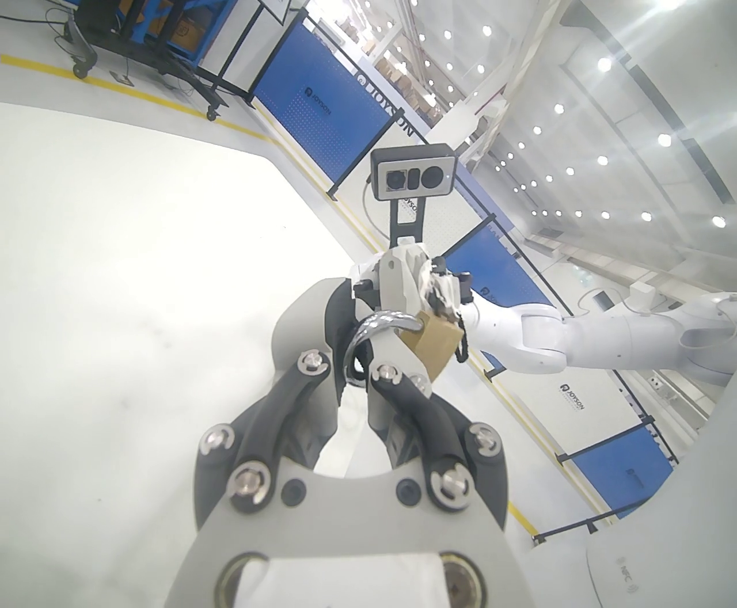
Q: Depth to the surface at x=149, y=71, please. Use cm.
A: 194.7 cm
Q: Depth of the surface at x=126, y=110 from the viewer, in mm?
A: 1469 mm
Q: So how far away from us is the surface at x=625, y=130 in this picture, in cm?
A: 394.2 cm
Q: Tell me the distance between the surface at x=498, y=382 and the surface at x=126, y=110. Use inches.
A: 165.2 in
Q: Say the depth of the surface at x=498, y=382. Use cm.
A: 339.0 cm
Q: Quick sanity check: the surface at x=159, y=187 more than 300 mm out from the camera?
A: Yes
